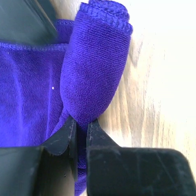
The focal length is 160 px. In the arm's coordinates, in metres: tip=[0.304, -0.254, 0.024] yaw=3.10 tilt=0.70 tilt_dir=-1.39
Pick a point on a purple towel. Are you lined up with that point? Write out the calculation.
Purple towel: pixel (8, 94)
Going straight down, the gripper lands at: (85, 115)
Gap right in the image ≈ -0.079 m
Gap up in the image ≈ 0.021 m
Image right, in the arm's axes = (cos(yaw), sin(yaw)) = (cos(3.10), sin(3.10)) = (-0.999, 0.042)
Image up, in the arm's axes = (-sin(yaw), cos(yaw)) = (-0.042, -0.999)
Move = gap right × image right + gap up × image up = -0.079 × (-0.999, 0.042) + 0.021 × (-0.042, -0.999) = (0.078, -0.024) m
New position = tip + move = (0.304, -0.254) + (0.078, -0.024) = (0.382, -0.278) m
Distance to move = √(0.078² + (-0.024)²) = 0.082 m
Lined up (within 0.02 m)? 0.082 ≥ 0.02, so no
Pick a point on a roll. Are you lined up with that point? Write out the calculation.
Roll: pixel (95, 61)
Going straight down, the gripper lands at: (85, 115)
Gap right in the image ≈ 0.015 m
Gap up in the image ≈ 0.050 m
Image right, in the arm's axes = (cos(yaw), sin(yaw)) = (cos(3.10), sin(3.10)) = (-0.999, 0.042)
Image up, in the arm's axes = (-sin(yaw), cos(yaw)) = (-0.042, -0.999)
Move = gap right × image right + gap up × image up = 0.015 × (-0.999, 0.042) + 0.050 × (-0.042, -0.999) = (-0.017, -0.049) m
New position = tip + move = (0.304, -0.254) + (-0.017, -0.049) = (0.287, -0.303) m
Distance to move = √((-0.017)² + (-0.049)²) = 0.052 m
Lined up (within 0.02 m)? 0.052 ≥ 0.02, so no
